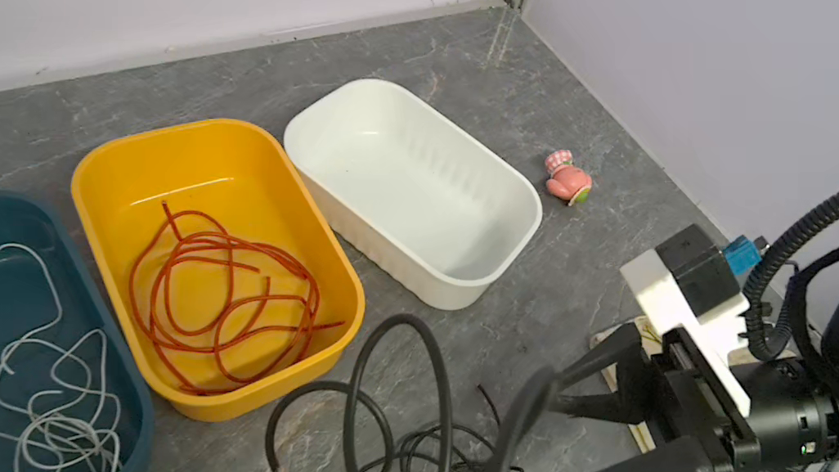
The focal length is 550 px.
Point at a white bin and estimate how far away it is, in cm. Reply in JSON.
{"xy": [422, 198], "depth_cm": 60.4}
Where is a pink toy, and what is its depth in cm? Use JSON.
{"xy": [569, 184], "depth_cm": 64.2}
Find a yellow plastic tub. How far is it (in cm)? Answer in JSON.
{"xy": [215, 167], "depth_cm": 52.6}
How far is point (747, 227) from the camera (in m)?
0.75
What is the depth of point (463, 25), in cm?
81.2
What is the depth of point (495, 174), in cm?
58.6
